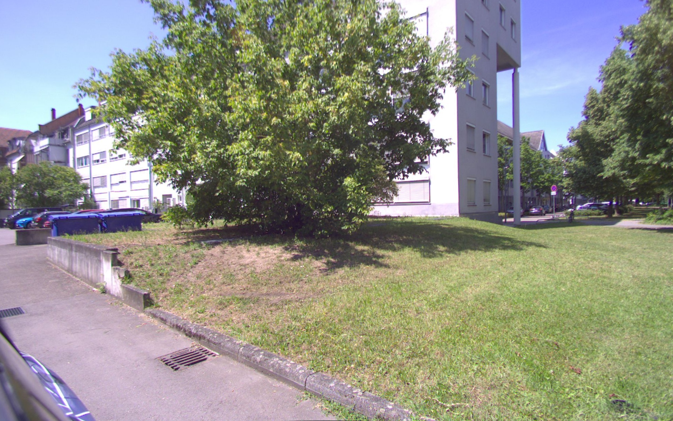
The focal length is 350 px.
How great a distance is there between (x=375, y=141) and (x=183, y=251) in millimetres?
5118

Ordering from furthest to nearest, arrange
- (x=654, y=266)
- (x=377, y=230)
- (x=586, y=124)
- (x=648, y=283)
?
(x=586, y=124) > (x=377, y=230) > (x=654, y=266) > (x=648, y=283)

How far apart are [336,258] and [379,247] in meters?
1.22

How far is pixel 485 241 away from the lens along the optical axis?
8.44 m

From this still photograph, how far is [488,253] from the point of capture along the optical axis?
23.5 ft

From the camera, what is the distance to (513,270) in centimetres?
598

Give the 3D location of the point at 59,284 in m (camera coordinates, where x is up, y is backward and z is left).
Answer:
(-1.50, -7.18, 5.59)

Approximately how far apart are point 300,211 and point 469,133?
46.7 ft

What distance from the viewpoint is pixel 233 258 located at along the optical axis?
6.61 metres

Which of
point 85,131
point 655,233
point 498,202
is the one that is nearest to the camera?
point 655,233

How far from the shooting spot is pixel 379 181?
909 cm

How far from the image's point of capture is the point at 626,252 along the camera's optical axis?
8.67 meters

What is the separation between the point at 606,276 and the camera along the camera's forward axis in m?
5.72

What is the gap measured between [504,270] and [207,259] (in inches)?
206

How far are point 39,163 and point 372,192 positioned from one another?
204ft

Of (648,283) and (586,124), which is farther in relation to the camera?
(586,124)

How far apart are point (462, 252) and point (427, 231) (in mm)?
2322

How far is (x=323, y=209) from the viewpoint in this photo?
7.93m

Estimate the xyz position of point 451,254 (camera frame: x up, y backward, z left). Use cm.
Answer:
(-86, -695, -239)

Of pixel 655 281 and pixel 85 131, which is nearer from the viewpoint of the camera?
pixel 655 281

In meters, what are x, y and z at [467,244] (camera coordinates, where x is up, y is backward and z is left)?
(-0.77, -7.96, -3.09)

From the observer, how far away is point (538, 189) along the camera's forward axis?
6132 cm

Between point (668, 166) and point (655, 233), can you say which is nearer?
point (668, 166)
